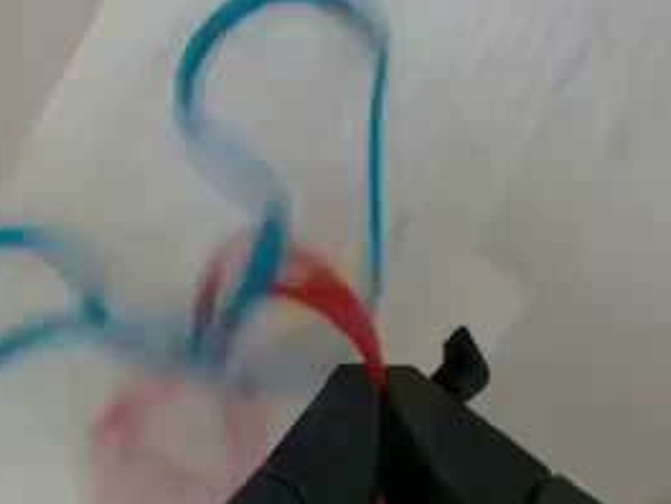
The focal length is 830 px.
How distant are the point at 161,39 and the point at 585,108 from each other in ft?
0.248

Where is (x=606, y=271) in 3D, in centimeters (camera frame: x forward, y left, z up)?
(14.7, -4.7, -0.3)

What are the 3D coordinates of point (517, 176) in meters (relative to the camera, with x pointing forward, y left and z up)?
(0.147, -0.031, 0.013)

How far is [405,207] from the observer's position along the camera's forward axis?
0.147m

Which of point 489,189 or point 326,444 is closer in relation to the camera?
point 326,444

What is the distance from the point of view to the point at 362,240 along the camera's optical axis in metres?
0.147

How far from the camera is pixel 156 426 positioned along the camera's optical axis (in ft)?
0.482

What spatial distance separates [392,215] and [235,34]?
0.042m

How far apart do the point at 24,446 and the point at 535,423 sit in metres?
0.092

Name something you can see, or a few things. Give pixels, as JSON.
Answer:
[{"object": "blue band", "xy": [273, 126]}, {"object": "red rubber band", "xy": [313, 304]}]

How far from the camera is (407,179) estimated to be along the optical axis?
0.147 meters

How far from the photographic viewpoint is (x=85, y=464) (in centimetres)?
14.7

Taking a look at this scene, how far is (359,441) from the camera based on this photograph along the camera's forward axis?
0.081 metres

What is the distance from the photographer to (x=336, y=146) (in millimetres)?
146

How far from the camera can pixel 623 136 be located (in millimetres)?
147

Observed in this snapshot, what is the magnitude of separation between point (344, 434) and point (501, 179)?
7.6cm

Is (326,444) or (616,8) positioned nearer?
(326,444)
